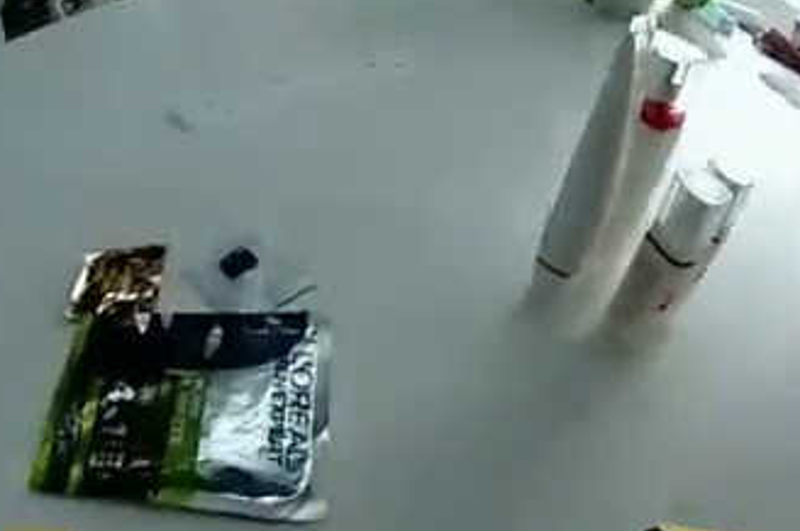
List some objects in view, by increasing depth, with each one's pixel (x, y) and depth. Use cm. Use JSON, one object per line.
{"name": "white bottle", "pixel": [698, 210], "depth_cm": 20.5}
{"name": "white bottle", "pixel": [591, 188], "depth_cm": 23.6}
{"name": "white bottle", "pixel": [659, 118], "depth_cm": 23.8}
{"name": "green foil packet", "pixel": [208, 412], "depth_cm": 25.0}
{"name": "small brown foil packet", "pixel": [120, 283], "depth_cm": 30.7}

